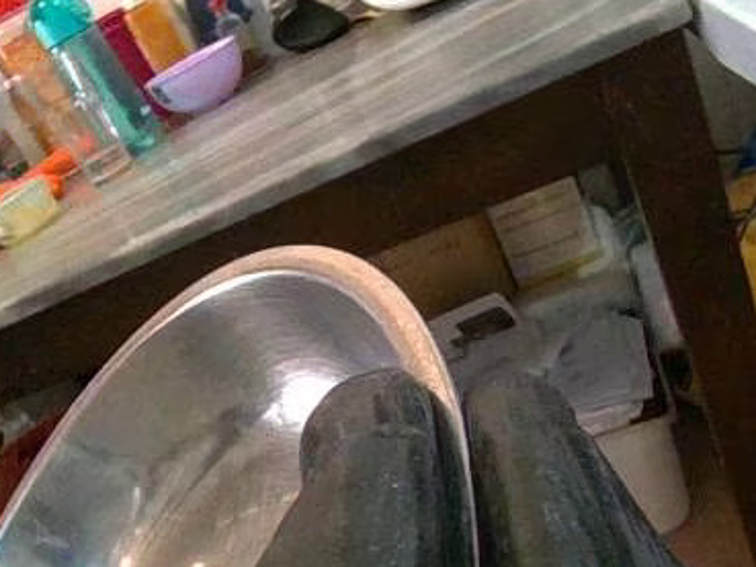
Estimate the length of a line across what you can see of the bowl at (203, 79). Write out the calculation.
Real span ≈ 11.8 cm
Edges: (158, 103), (240, 61)
Span in pixels = √((240 − 158)² + (103 − 61)²) = 92 px
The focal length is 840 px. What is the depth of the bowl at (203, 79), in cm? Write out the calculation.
Depth = focal length × real span ÷ span in pixels = 840 × 11.8 ÷ 92 = 107.7 cm
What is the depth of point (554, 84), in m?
0.57
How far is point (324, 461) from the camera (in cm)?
8.0
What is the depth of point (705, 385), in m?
0.73
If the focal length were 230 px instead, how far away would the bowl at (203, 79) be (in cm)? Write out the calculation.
Depth = focal length × real span ÷ span in pixels = 230 × 11.8 ÷ 92 = 29.5 cm
